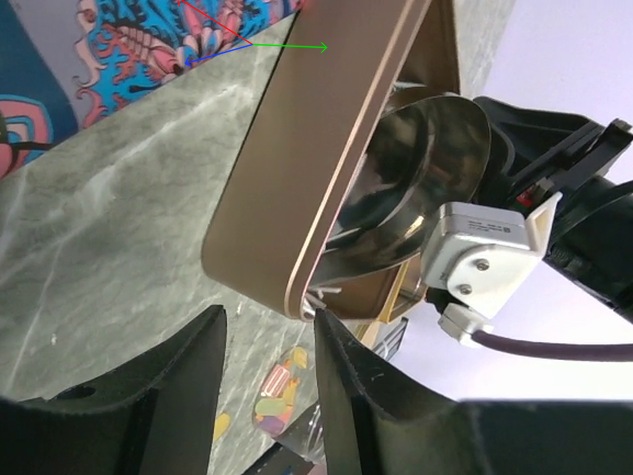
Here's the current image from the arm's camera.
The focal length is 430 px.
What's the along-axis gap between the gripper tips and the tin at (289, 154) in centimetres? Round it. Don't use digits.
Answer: Nine centimetres
